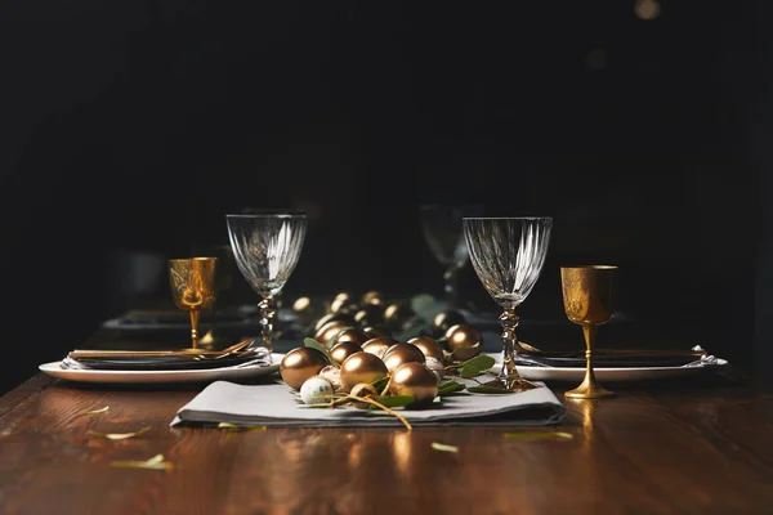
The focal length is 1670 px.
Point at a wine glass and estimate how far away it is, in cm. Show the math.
Position in the image: (508, 274)
Endpoints: (506, 218), (513, 390)
Apparent size = sqrt((513 - 506)^2 + (390 - 218)^2) = 172 px
Physical size: about 18.2 cm
Depth = focal length * physical size / apparent size = 1670 * 18.2 / 172 = 176.7 cm
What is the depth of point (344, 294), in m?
2.13
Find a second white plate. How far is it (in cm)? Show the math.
Position in the image: (161, 375)
Endpoints: (40, 370), (277, 370)
Apparent size = 277 - 40 = 237 px
Physical size: about 25.2 cm
Depth = focal length * physical size / apparent size = 1670 * 25.2 / 237 = 177.6 cm
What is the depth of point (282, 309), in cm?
213.8
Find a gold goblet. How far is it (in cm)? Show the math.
Position in the image: (589, 314)
Endpoints: (588, 265), (589, 398)
Apparent size = sqrt((589 - 588)^2 + (398 - 265)^2) = 133 px
Physical size: about 13.6 cm
Depth = focal length * physical size / apparent size = 1670 * 13.6 / 133 = 170.8 cm
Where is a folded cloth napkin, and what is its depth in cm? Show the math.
Position in the image: (295, 412)
Endpoints: (183, 408), (562, 412)
Apparent size = sqrt((562 - 183)^2 + (412 - 408)^2) = 379 px
Physical size: about 35.4 cm
Depth = focal length * physical size / apparent size = 1670 * 35.4 / 379 = 156.0 cm
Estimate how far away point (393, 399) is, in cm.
157.7
